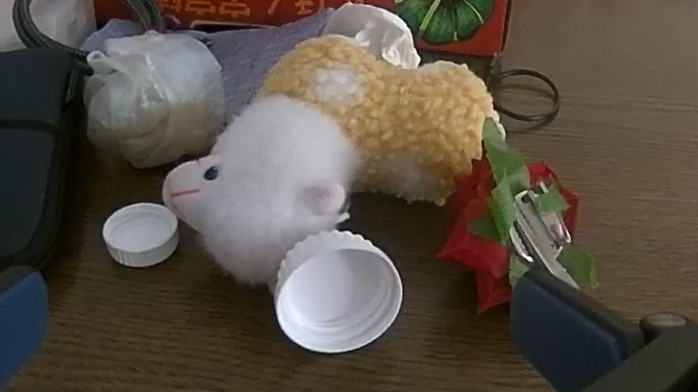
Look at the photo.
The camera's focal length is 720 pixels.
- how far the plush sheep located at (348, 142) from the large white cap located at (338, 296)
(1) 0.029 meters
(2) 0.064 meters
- (2)
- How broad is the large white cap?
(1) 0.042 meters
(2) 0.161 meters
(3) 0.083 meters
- (1)
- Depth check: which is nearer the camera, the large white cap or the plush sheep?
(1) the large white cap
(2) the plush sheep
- (1)
